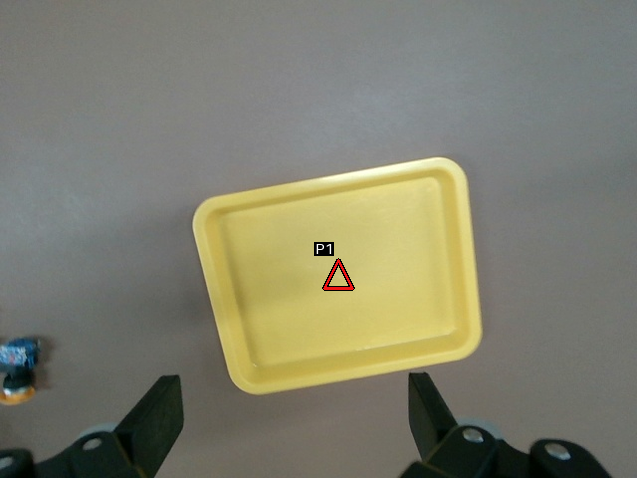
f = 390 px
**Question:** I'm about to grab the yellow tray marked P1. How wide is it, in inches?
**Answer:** 13.1 inches

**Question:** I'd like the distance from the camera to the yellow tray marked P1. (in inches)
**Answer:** 19.9 inches

